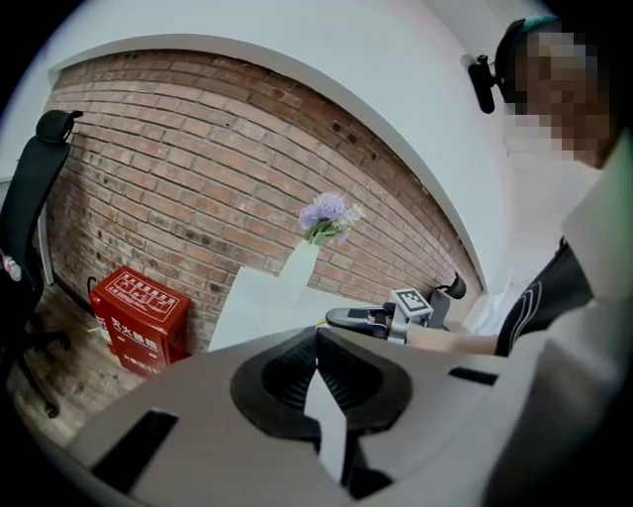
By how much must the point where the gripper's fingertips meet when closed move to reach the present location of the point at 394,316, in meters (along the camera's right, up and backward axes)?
(0.118, -0.049, -0.109)

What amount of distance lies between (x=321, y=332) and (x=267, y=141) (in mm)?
578

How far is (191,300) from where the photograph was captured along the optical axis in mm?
517

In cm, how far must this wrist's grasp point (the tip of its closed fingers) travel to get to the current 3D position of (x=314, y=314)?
39.8

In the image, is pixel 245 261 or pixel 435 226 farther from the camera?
pixel 435 226

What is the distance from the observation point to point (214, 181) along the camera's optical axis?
1.379 feet

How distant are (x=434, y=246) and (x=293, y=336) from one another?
1.115m

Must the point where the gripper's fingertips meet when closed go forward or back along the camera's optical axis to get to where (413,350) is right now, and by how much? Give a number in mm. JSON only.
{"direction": "back", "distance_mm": 45}

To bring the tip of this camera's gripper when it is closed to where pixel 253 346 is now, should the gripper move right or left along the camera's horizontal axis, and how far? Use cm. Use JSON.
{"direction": "left", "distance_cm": 4.4}

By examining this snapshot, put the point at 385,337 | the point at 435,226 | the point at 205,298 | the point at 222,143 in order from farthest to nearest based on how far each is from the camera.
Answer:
the point at 435,226
the point at 205,298
the point at 222,143
the point at 385,337

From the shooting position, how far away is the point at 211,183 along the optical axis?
1.375ft

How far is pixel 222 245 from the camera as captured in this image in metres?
0.494

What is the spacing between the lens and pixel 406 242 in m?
0.758

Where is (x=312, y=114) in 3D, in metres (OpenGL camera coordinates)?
(-0.019, 0.511, -0.431)

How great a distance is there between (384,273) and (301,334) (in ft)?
2.572

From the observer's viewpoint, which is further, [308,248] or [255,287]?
[255,287]

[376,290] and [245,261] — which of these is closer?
[245,261]

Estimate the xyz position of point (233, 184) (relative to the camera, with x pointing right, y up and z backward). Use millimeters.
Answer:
(-283, 234, -443)

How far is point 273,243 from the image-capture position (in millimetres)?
549

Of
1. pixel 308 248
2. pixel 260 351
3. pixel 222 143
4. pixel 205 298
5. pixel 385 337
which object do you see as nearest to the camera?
pixel 260 351

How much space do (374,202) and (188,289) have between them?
0.882m

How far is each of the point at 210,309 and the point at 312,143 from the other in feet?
2.610

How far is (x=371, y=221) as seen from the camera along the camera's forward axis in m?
0.645

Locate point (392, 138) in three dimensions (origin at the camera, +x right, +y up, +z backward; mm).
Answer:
(281, 434, -445)

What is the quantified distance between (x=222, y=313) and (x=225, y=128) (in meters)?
0.576

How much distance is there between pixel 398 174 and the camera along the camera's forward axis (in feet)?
1.994

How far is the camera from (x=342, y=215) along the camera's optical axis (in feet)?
0.907
